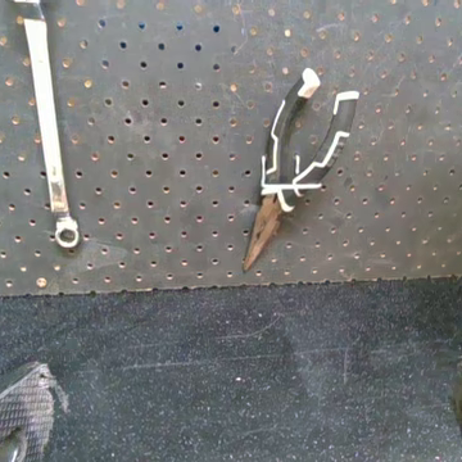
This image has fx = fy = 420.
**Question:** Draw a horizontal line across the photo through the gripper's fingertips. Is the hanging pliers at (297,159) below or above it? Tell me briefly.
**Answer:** In the photo, the hanging pliers at (297,159) is above the gripper's fingertips.

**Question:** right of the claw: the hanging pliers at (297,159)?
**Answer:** yes

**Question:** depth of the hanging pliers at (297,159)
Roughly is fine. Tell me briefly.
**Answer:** 34 cm from the camera.

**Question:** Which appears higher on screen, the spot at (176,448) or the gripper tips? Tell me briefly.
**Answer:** In the picture, the gripper tips appear higher than the spot at (176,448).

